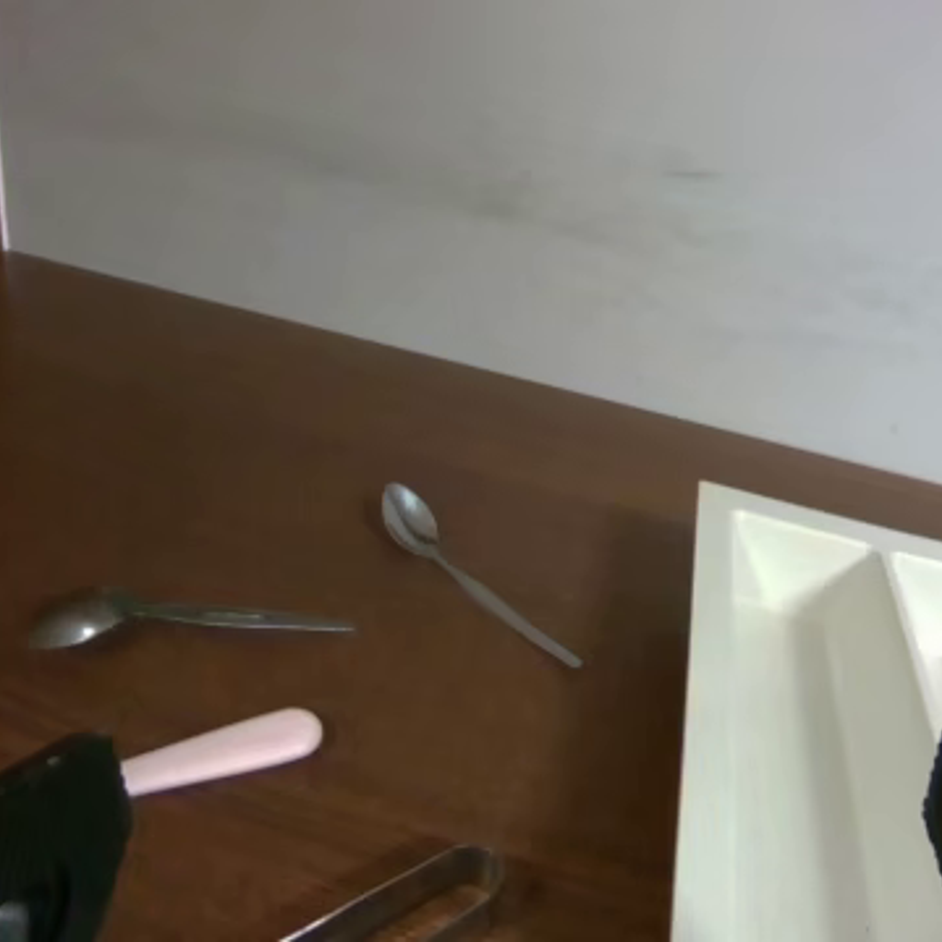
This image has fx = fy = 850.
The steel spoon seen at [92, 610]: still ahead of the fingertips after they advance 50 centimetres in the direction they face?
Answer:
no
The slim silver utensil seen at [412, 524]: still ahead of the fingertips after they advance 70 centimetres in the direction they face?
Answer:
no
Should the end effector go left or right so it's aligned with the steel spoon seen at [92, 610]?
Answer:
Looks like left.
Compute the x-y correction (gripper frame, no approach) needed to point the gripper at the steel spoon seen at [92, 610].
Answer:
To line the gripper up with the steel spoon seen at [92, 610] in its own frame, it should move 17.7 centimetres to the left and 12.7 centimetres down.
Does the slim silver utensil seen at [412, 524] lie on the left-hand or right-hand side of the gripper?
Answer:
Pretty sure it's left.
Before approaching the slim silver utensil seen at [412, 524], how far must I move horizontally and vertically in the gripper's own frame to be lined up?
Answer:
It's 6.3 centimetres to the left and 14.6 centimetres down in the gripper's frame.
